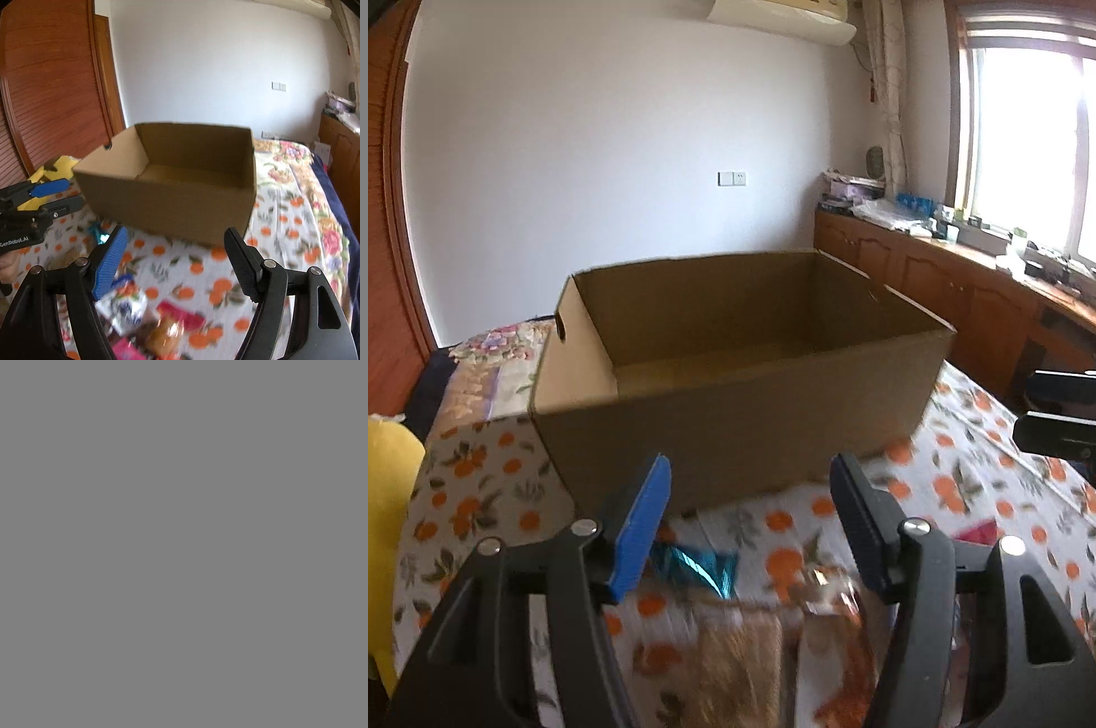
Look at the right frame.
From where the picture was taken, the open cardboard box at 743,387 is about 0.2m away.
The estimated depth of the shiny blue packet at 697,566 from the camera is 0.2m.
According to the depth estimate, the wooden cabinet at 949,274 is 1.2m from the camera.
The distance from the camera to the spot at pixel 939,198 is 1.5m.
